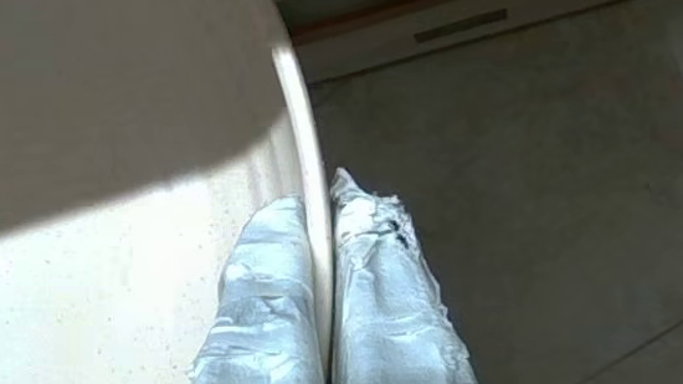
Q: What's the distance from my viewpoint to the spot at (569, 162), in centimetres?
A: Roughly 72.2cm.
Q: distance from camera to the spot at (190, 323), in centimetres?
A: Roughly 17.0cm.
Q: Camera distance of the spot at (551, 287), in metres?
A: Roughly 0.717m.
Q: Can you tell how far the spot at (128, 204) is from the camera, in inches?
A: Roughly 7.1in.
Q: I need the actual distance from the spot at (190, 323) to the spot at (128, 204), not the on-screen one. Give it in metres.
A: Roughly 0.032m.
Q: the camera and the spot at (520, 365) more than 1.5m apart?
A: No.
